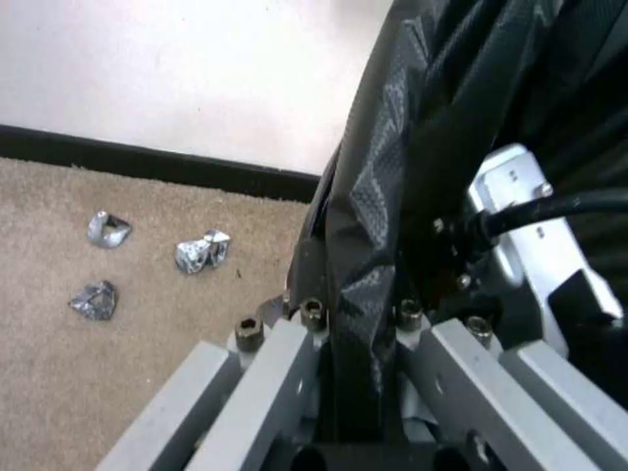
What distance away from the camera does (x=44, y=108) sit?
53.4cm

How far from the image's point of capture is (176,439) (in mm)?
68

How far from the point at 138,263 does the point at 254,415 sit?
1.799 ft

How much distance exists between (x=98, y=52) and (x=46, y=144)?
207 mm

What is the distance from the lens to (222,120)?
55.0 centimetres

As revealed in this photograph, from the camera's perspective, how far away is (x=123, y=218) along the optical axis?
57.3cm

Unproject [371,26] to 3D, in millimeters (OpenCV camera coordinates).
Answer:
(84, -224, 455)

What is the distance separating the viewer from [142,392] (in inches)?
17.67

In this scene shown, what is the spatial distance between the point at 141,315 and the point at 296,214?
30.1 cm

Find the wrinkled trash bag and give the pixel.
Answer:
[373,197]

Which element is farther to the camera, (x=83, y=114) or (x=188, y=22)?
(x=83, y=114)

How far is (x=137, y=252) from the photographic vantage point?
0.548 metres

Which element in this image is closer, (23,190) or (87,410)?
(87,410)

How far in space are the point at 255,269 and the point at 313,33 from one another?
30.2 centimetres

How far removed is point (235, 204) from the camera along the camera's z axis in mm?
626

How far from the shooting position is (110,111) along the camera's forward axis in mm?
538

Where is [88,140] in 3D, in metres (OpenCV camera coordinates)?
(-0.402, -0.130, 0.572)
